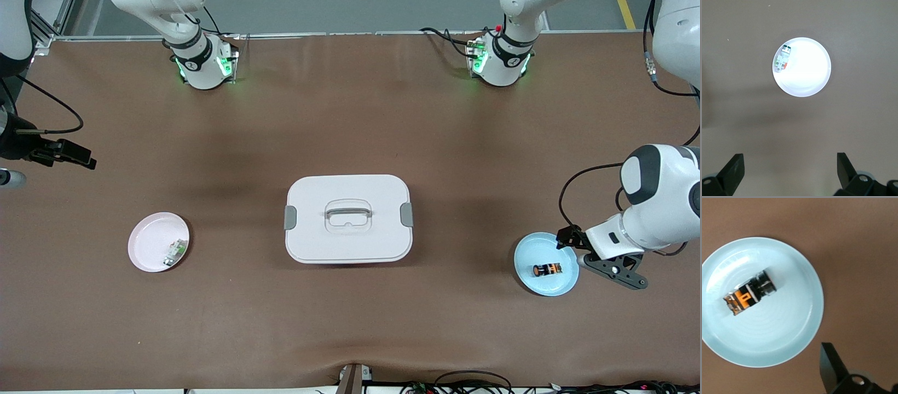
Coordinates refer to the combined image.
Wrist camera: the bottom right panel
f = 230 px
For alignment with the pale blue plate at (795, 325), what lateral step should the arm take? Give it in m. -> right 0.050 metres
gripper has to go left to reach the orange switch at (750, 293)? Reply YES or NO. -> YES
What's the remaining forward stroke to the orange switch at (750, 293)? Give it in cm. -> 13.2 centimetres
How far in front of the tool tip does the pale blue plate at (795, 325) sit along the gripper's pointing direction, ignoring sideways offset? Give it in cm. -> 16.3 centimetres
